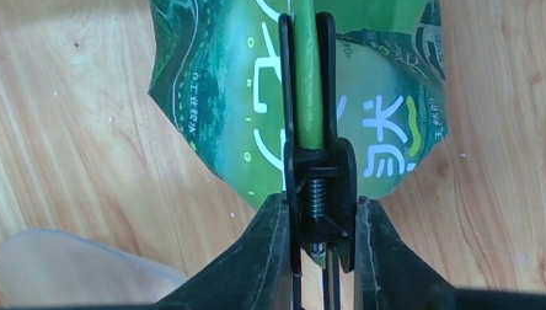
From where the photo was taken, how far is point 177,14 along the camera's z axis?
23.7 cm

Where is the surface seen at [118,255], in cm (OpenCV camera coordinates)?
(-9.7, 6.4, 34.7)

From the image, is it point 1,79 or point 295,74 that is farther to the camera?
point 1,79

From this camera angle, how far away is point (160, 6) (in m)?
0.248

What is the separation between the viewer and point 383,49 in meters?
0.192

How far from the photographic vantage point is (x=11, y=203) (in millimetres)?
346

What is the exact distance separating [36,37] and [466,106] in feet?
0.892

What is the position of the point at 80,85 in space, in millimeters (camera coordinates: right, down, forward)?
(-118, -43, 337)

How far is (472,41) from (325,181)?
0.229m

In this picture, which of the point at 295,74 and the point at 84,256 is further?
the point at 84,256

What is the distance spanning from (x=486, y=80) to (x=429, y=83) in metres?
0.134

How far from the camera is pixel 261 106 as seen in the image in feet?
0.619

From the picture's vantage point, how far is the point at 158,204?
343 millimetres

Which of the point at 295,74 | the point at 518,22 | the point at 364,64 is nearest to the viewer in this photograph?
the point at 295,74

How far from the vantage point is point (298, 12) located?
0.483 ft

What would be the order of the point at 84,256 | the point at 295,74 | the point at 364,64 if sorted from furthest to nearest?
the point at 84,256
the point at 364,64
the point at 295,74

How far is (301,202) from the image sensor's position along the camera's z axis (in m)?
0.145

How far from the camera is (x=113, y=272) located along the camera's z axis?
348 millimetres

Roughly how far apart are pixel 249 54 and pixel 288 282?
0.100 metres

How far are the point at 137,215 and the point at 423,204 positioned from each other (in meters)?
0.184

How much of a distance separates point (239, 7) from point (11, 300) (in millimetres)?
267

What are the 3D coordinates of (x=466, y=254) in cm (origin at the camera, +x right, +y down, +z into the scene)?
(12.9, 6.6, 34.1)

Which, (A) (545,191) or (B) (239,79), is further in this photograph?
(A) (545,191)
